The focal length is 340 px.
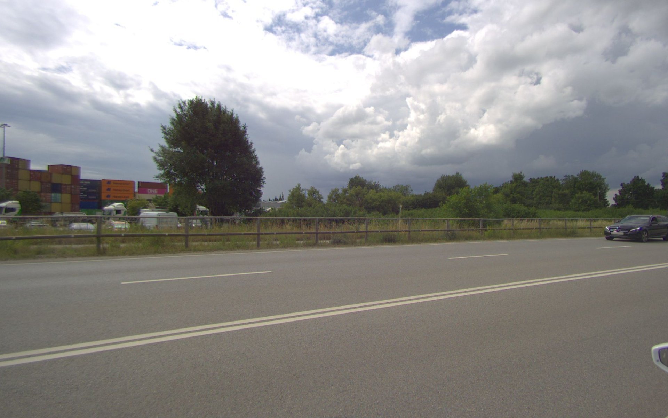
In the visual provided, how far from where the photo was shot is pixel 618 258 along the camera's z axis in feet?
36.9

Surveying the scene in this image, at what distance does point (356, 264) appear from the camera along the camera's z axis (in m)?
9.13

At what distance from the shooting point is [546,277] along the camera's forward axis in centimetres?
781

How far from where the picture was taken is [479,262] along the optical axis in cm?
1006

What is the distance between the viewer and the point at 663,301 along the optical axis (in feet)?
19.2

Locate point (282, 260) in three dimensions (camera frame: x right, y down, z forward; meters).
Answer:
(-1.55, 1.34, 9.77)

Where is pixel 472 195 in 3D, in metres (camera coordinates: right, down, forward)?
(10.36, -1.16, 26.16)

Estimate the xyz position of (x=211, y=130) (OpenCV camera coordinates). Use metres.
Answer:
(-11.92, -7.45, 32.67)

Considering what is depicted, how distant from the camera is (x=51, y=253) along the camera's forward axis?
33.9 ft

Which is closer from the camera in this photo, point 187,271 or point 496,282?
point 496,282

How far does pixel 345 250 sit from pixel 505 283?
19.0 feet

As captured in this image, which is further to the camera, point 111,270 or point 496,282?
point 111,270

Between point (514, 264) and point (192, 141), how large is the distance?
102 feet

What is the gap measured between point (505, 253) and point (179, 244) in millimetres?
11477

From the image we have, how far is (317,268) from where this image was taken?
8586 mm

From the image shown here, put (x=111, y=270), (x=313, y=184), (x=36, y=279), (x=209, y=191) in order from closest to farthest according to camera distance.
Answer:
(x=36, y=279) < (x=111, y=270) < (x=209, y=191) < (x=313, y=184)

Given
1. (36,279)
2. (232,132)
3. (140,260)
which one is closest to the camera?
(36,279)

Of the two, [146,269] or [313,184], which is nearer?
[146,269]

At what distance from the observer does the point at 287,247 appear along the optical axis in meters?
12.5

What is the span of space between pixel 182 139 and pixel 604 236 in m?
32.5

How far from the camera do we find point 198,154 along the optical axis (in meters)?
31.6

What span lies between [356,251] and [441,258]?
2937mm

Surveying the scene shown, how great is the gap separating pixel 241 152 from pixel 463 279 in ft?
106
